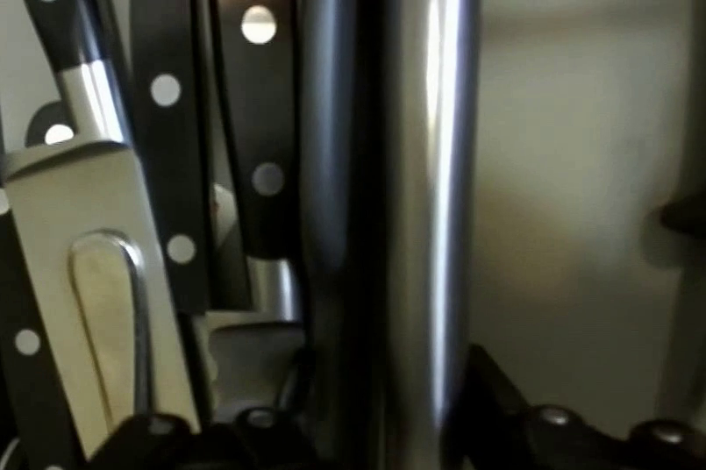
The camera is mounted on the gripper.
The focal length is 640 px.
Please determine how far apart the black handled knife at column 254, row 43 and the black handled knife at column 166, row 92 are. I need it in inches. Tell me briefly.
Approximately 1.0 inches.

